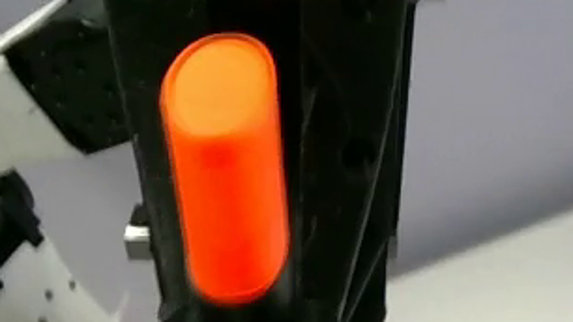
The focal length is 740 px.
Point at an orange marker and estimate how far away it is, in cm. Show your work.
Pixel: (221, 83)
Endpoints: (214, 36), (235, 303)
Span in pixels = sqrt((235 - 214)^2 + (303 - 36)^2) = 268 px
Physical span: about 4.2 cm
Depth = focal length * physical span / span in pixels = 740 * 4.2 / 268 = 11.6 cm
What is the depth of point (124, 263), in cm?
85.7
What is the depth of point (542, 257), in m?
0.78
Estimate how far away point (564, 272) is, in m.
0.75
